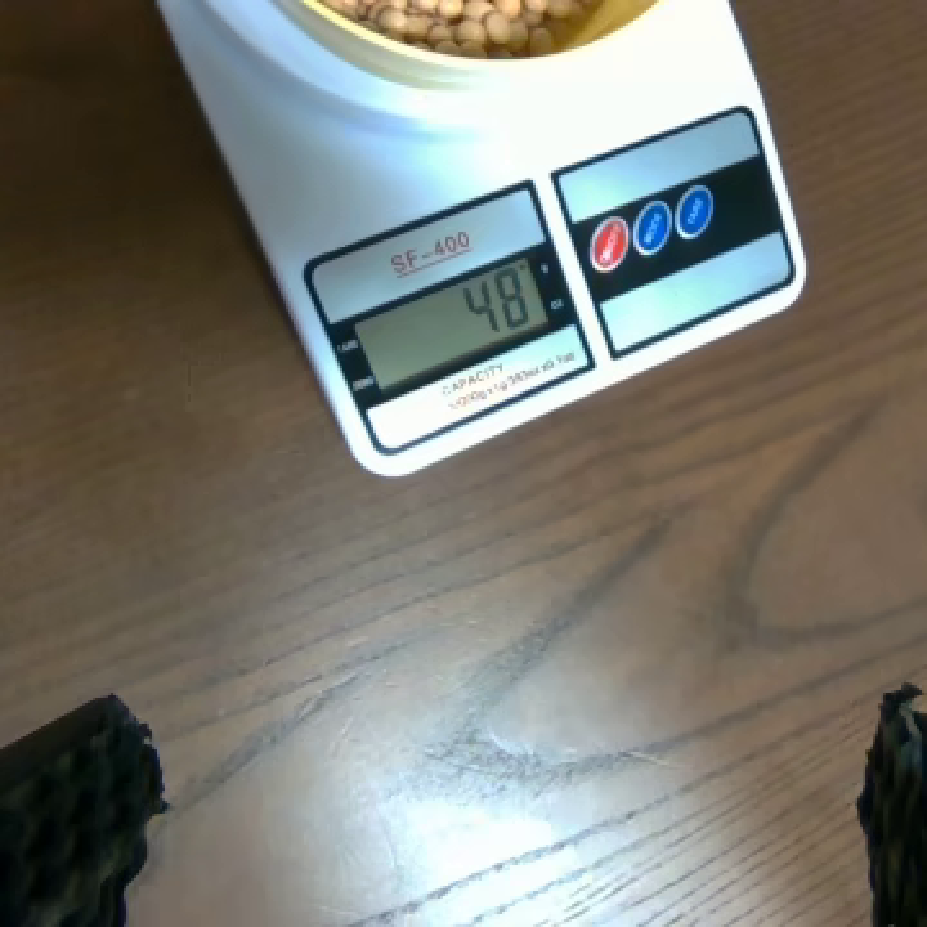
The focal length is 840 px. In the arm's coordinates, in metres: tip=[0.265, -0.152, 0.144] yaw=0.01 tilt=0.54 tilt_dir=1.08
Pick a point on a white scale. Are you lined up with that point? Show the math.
White scale: pixel (529, 227)
Going straight down, the gripper lands at: (367, 587)
Offset right in the image ≈ 0.040 m
Offset up in the image ≈ 0.101 m
Image right, in the arm's axes = (cos(yaw), sin(yaw)) = (cos(0.01), sin(0.01)) = (1.000, 0.010)
Image up, in the arm's axes = (-sin(yaw), cos(yaw)) = (-0.010, 1.000)
Move = offset right × image right + offset up × image up = 0.040 × (1.000, 0.010) + 0.101 × (-0.010, 1.000) = (0.039, 0.101) m
New position = tip + move = (0.265, -0.152) + (0.039, 0.101) = (0.304, -0.051) m
Distance to move = √(0.039² + 0.101²) = 0.108 m
Lined up (within 0.02 m)? 0.108 ≥ 0.02, so no
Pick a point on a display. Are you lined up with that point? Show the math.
Display: pixel (477, 312)
Going straight down, the gripper lands at: (367, 587)
Offset right in the image ≈ 0.027 m
Offset up in the image ≈ 0.077 m
Image right, in the arm's axes = (cos(yaw), sin(yaw)) = (cos(0.01), sin(0.01)) = (1.000, 0.010)
Image up, in the arm's axes = (-sin(yaw), cos(yaw)) = (-0.010, 1.000)
Move = offset right × image right + offset up × image up = 0.027 × (1.000, 0.010) + 0.077 × (-0.010, 1.000) = (0.026, 0.077) m
New position = tip + move = (0.265, -0.152) + (0.026, 0.077) = (0.291, -0.075) m
Distance to move = √(0.026² + 0.077²) = 0.081 m
Lined up (within 0.02 m)? 0.081 ≥ 0.02, so no
